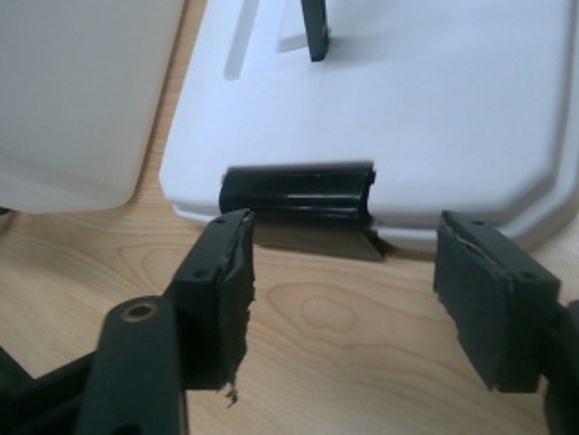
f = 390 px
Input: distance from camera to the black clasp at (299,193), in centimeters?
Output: 14.2 cm
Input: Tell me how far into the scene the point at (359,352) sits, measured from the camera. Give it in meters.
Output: 0.142 m
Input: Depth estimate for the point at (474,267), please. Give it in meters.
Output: 0.075 m
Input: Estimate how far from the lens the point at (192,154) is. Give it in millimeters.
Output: 189 mm
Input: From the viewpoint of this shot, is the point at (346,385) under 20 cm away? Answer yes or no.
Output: Yes
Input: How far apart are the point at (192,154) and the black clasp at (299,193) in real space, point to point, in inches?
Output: 2.8 in
